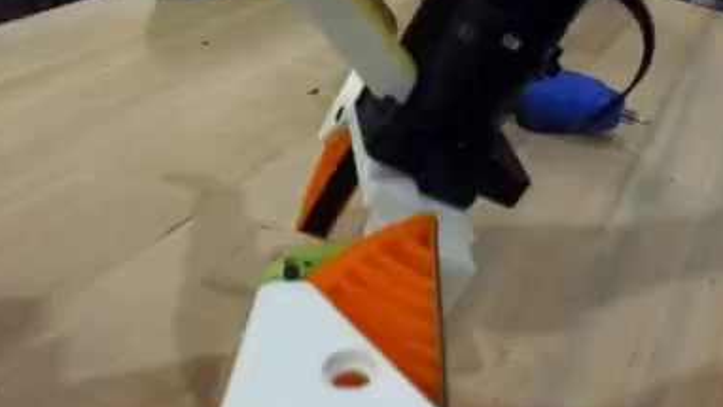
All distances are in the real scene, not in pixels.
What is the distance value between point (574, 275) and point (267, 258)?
191 millimetres

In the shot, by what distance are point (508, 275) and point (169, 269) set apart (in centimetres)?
20.2

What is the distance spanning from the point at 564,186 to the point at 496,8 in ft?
0.91

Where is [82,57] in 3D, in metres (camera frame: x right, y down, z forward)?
(-0.237, -0.125, 0.620)

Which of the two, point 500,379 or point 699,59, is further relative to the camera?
point 699,59

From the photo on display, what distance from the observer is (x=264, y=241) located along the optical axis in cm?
43.7

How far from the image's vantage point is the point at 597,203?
1.613 feet

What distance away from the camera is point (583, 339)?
1.252 feet

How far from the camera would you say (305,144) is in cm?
53.1

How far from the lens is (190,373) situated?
1.155 feet

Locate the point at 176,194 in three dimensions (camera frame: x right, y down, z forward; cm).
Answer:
(-12.0, -0.6, 47.1)

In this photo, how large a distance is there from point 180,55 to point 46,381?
1.196ft

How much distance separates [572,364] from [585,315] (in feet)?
0.14

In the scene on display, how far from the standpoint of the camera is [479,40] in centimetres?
26.1

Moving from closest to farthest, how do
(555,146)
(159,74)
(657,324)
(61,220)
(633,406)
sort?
(633,406) < (657,324) < (61,220) < (555,146) < (159,74)

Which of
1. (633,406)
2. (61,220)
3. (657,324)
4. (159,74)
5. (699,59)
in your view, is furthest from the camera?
(699,59)

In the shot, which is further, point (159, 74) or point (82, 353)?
point (159, 74)

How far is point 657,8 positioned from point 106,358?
0.78 metres

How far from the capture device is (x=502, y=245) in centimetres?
44.7

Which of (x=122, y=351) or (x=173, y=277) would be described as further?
(x=173, y=277)

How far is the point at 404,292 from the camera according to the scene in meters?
0.13

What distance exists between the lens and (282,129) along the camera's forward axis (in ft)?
1.79

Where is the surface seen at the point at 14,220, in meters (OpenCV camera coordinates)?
(-0.207, 0.010, 0.440)
